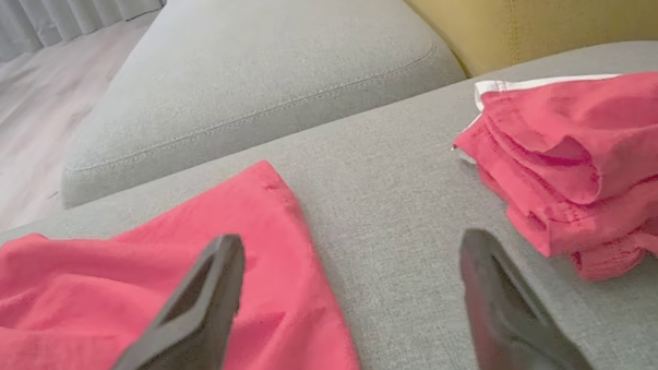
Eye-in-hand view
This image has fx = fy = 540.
| true distance the spot at pixel <634, 95> to the spot at pixel <160, 142> | 547 mm |
| closer one (the spot at pixel <206, 59>, the spot at pixel <634, 95>) | the spot at pixel <634, 95> |
| the spot at pixel <655, 223> distance from lens | 232 mm |
| the spot at pixel <540, 42> depth from viewpoint | 598 mm |
